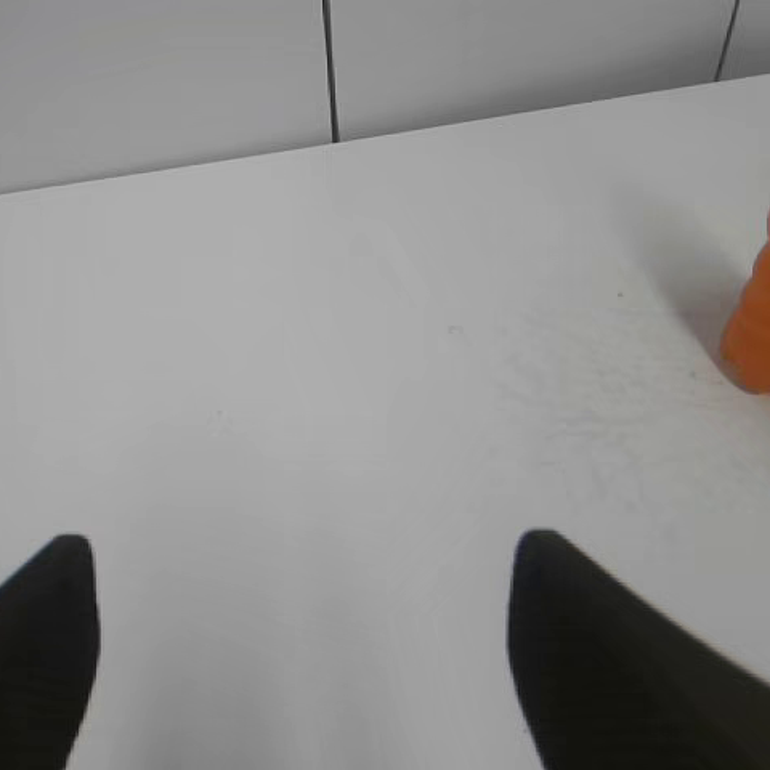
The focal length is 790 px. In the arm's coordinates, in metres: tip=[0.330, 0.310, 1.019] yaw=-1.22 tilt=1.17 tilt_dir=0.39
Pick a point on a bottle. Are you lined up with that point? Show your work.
Bottle: pixel (759, 337)
Where the gripper would land if lowered vertically: below the image
Offset right in the image ≈ 0.249 m
Offset up in the image ≈ 0.277 m
Image right, in the arm's axes = (cos(yaw), sin(yaw)) = (cos(-1.22), sin(-1.22)) = (0.344, -0.939)
Image up, in the arm's axes = (-sin(yaw), cos(yaw)) = (0.939, 0.344)
Move = offset right × image right + offset up × image up = 0.249 × (0.344, -0.939) + 0.277 × (0.939, 0.344) = (0.346, -0.139) m
Goal = tip + move = (0.330, 0.310) + (0.346, -0.139) = (0.676, 0.171) m
Distance to move = √(0.346² + (-0.139)²) = 0.373 m
Lined up (within 0.02 m)? 0.373 ≥ 0.02, so no
